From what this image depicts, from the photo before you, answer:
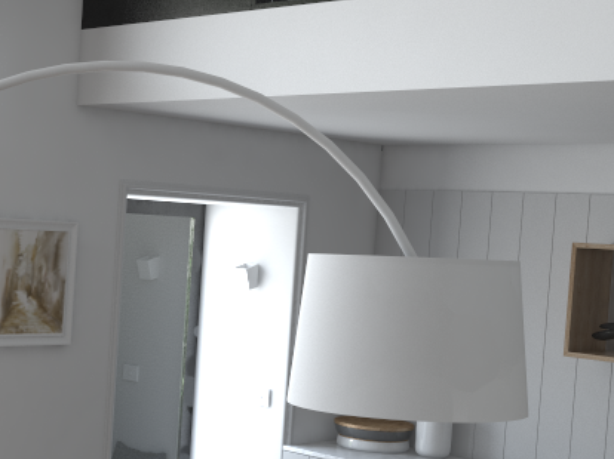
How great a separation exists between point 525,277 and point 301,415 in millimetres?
1156

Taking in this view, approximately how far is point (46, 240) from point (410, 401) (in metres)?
2.73

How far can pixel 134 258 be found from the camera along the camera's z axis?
236 inches

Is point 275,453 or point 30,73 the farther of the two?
point 275,453

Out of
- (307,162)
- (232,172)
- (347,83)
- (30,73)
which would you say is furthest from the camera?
(307,162)

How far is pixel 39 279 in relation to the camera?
481 centimetres

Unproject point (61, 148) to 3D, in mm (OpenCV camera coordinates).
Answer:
(-922, -308, 4884)

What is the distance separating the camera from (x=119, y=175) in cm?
512

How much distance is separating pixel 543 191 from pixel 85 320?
2087 mm

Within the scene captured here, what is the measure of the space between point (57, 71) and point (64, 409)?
8.96ft

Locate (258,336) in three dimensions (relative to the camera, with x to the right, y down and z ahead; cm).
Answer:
(-22, 50, 608)

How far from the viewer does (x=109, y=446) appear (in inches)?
202

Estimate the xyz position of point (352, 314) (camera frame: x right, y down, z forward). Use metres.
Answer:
(0.08, 0.15, 2.41)

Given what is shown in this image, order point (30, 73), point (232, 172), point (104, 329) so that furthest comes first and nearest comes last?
point (232, 172) → point (104, 329) → point (30, 73)

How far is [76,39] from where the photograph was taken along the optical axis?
492cm

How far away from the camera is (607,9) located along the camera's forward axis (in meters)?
3.58

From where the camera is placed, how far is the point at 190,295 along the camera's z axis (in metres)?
6.28

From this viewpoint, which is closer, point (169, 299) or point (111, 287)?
point (111, 287)

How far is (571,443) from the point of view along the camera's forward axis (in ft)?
18.7

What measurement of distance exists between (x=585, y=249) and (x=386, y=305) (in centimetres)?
321

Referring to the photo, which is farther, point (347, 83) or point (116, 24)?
point (116, 24)

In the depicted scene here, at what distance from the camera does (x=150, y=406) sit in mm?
6127

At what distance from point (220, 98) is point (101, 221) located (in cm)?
88
